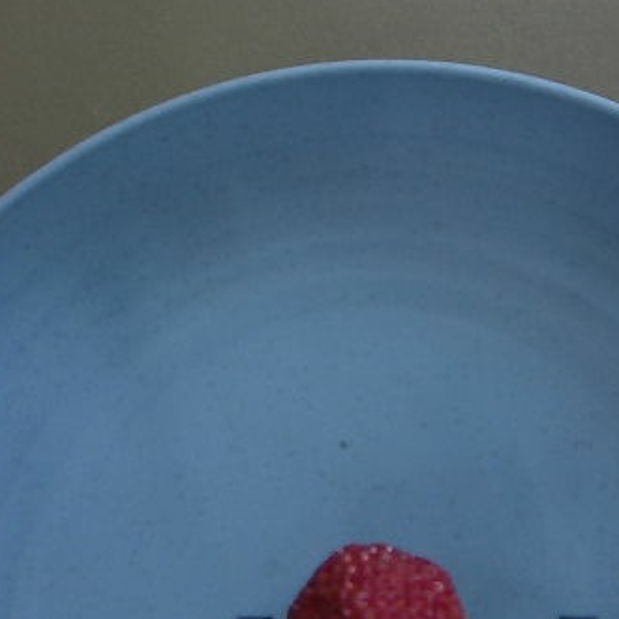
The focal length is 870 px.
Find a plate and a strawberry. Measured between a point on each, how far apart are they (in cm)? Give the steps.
Plate: pixel (301, 301), depth ≈ 18.6 cm
Strawberry: pixel (376, 599), depth ≈ 14.5 cm
Difference across the image ≈ 4.7 cm
Depth difference = 18.6 - 14.5 = 4.1 cm
Straight-line distance = √(difference across the image² + depth difference²) = √(4.7² + 4.1²) = 6.2 cm
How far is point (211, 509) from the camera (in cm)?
17.6
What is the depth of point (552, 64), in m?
0.206
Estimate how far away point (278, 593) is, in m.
0.170
